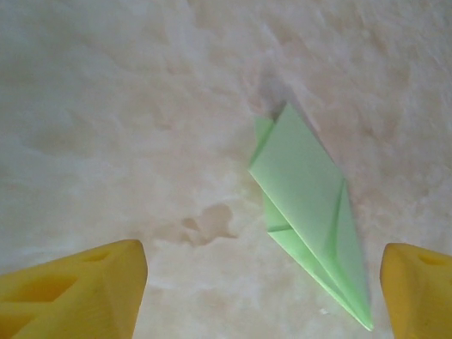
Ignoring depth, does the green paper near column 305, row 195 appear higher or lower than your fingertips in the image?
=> higher
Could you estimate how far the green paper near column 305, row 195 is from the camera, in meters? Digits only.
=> 0.277
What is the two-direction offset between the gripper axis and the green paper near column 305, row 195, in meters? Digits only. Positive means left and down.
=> -0.035, 0.093
